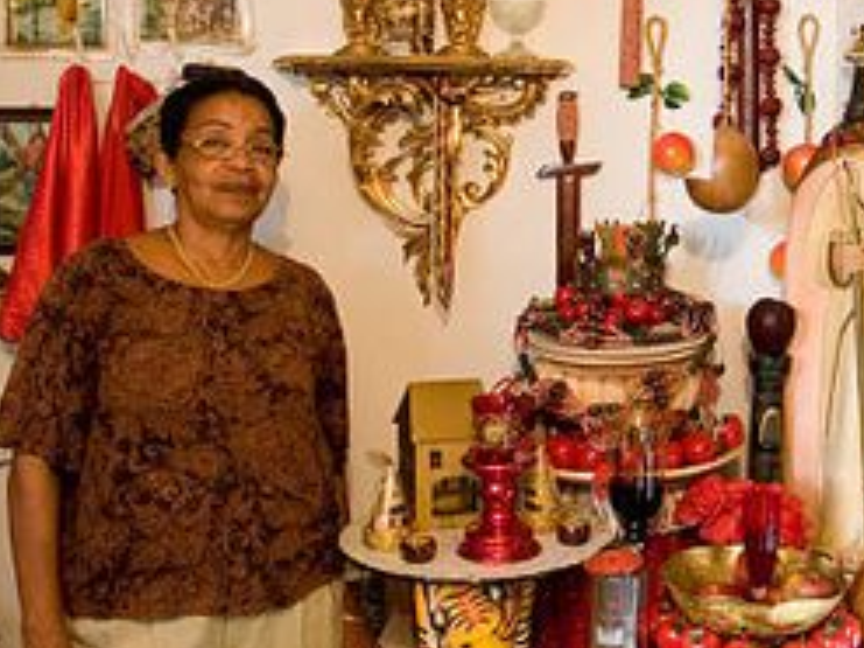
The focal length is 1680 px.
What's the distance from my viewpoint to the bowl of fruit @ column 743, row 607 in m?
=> ~2.19 m.
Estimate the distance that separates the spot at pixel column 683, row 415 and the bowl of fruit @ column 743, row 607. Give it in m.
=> ~0.51 m.
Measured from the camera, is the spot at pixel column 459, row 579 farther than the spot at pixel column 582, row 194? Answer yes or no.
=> No.
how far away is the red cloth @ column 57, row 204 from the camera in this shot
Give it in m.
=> ~2.90 m.
